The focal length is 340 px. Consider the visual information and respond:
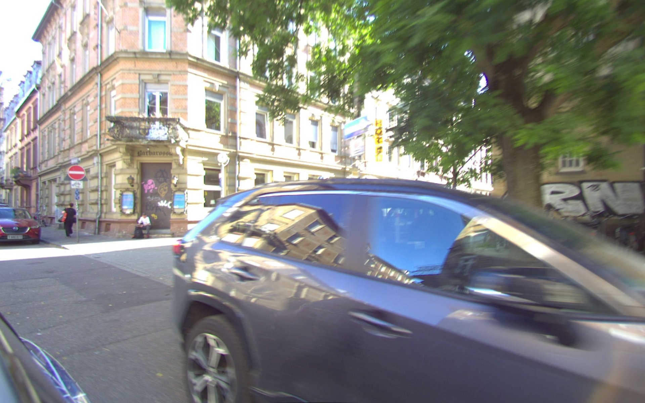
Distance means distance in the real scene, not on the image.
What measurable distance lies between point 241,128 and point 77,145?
407 inches

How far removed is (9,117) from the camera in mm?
39461

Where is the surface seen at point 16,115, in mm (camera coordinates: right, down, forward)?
(-31866, -8719, 35452)

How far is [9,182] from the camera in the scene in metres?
38.2

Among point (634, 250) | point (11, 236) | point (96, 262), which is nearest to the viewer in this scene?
point (634, 250)

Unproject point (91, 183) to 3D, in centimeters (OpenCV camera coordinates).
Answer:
(-1240, -89, 1839)

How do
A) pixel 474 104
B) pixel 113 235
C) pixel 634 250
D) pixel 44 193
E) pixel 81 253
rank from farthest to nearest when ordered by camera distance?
pixel 44 193 → pixel 113 235 → pixel 81 253 → pixel 474 104 → pixel 634 250

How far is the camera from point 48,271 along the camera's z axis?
7359 millimetres

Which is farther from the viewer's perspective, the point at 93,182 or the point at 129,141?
the point at 93,182

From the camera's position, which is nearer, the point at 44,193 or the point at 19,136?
the point at 44,193

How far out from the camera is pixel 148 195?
16.0 meters

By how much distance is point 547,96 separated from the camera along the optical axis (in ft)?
17.3

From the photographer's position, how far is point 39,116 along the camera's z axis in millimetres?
28309

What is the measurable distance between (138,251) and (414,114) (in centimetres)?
954

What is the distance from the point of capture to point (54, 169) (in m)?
24.3

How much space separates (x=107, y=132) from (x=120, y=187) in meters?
2.52

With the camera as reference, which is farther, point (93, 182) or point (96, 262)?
point (93, 182)

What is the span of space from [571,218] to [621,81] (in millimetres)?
3885

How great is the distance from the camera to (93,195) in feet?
59.0

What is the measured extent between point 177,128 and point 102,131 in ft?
14.7

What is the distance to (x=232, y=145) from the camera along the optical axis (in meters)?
17.6

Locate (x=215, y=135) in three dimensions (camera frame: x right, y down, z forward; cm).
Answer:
(-514, -320, 1692)

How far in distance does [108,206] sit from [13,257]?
816cm
